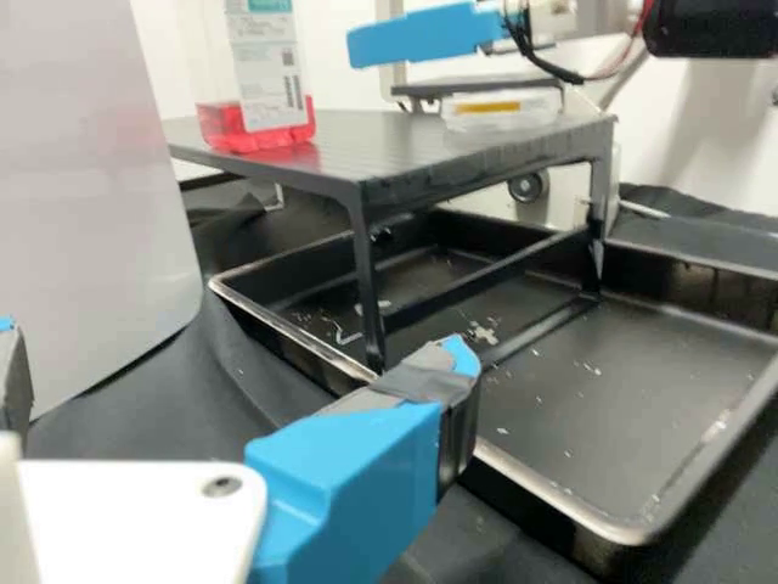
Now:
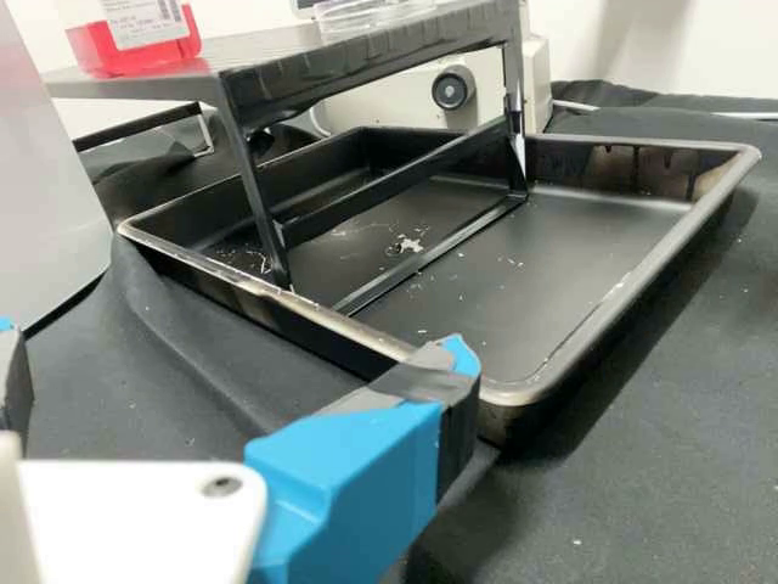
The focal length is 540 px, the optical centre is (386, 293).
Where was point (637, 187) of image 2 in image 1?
[714, 308]
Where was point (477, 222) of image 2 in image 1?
[550, 319]
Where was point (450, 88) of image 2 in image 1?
[525, 182]
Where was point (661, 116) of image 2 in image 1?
[733, 233]
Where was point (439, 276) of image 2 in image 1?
[516, 373]
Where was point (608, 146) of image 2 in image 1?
[688, 264]
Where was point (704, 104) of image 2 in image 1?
[773, 224]
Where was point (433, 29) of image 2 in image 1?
[538, 147]
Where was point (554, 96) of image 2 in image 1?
[621, 197]
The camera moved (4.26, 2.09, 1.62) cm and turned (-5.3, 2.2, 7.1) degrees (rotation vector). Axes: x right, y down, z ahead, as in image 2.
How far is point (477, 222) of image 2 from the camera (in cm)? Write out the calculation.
In image 1: (550, 319)
Lens distortion: small
Corrected for the turn = (550, 319) rotated by (5.3, -2.2, -7.1) degrees = (527, 250)
Parallax in x = 527 - 477 = 50 px
Pixels from centre = 527 - 386 = 141 px
Depth = (focal length * move right - pixels from centre * move ahead) / parallax = (540 * 4.26 - 141 * 1.62) / 50 = (2300.4 - 228.42) / 50 = 2071.98 / 50 = 41.4 cm
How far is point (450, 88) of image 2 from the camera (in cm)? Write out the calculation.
In image 1: (525, 182)
Lens distortion: small
Corrected for the turn = (525, 182) rotated by (5.3, -2.2, -7.1) degrees = (488, 115)
Parallax in x = 488 - 450 = 38 px
Pixels from centre = 488 - 386 = 102 px
Depth = (focal length * move right - pixels from centre * move ahead) / parallax = (540 * 4.26 - 102 * 1.62) / 38 = (2300.4 - 165.24) / 38 = 2135.16 / 38 = 56.2 cm
